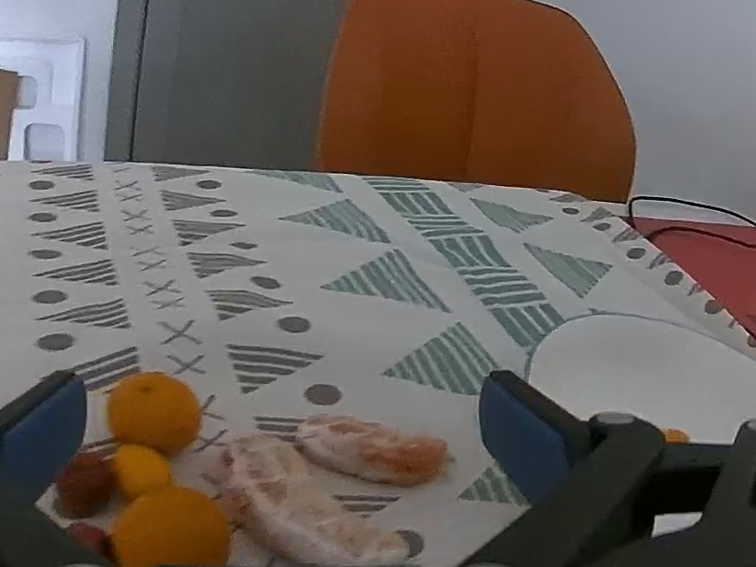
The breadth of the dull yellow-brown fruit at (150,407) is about 1.6 in.
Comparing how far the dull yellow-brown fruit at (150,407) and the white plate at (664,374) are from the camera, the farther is the white plate.
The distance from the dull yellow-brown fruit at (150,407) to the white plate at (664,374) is 11.6 in.
